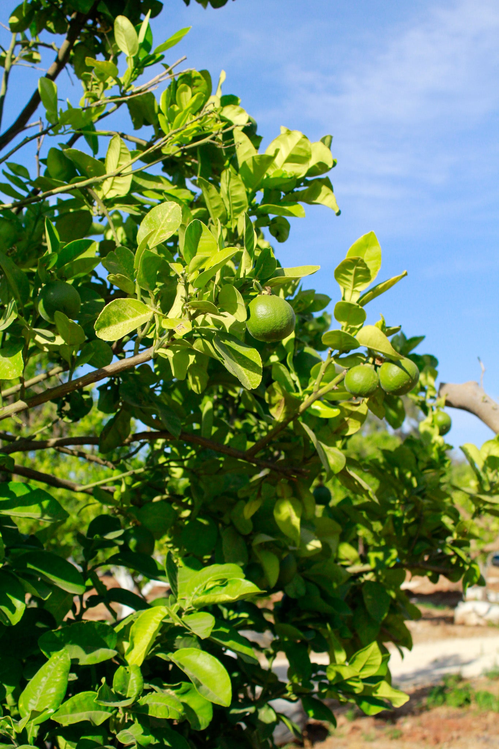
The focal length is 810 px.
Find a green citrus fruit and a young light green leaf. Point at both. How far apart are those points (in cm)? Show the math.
Green citrus fruit: pixel (270, 318), depth ≈ 84.9 cm
Young light green leaf: pixel (46, 685), depth ≈ 87.7 cm
Gap in the image plane ≈ 46.4 cm
Depth gap = 87.7 - 84.9 = 2.8 cm
Total distance = √(gap in the image plane² + depth gap²) = √(46.4² + 2.8²) = 46.5 cm
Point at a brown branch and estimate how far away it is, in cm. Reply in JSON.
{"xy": [293, 416], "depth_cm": 103.3}
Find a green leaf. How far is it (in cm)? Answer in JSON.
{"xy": [82, 642], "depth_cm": 95.6}
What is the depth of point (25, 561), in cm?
97.2
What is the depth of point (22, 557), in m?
0.978
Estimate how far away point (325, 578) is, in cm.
134.7
